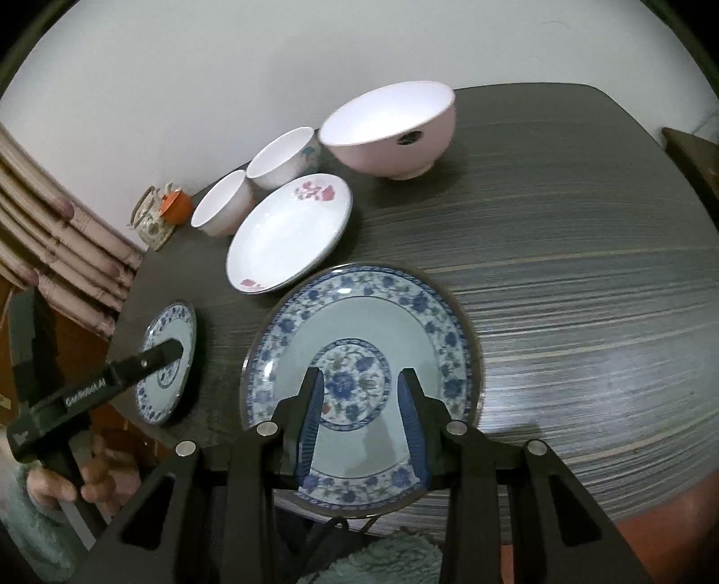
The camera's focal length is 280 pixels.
Operator: Can you tell how far point (x=353, y=524) is from the camera? (in cm)
Robot: 14.4 centimetres
Operator: Of point (x=562, y=417) and point (x=301, y=249), which has the smaller depth?
Robot: Point (x=562, y=417)
Operator: does point (x=423, y=341) sit closer to the lens than point (x=368, y=503) does
Robot: No
Operator: I need to know if point (x=179, y=369) is closer than 20 centimetres to the camera.
Robot: No
Operator: What's the as-the-crow-flies distance from point (x=562, y=417) to point (x=301, y=249)? (in cm)
Robot: 27.6 centimetres
Operator: Give me the range from the camera to point (x=457, y=395). (in cm)
Robot: 15.0 centimetres
Operator: What is the distance between point (x=368, y=503) and point (x=423, y=341), measured point to point? (in cm)
Robot: 11.3 centimetres
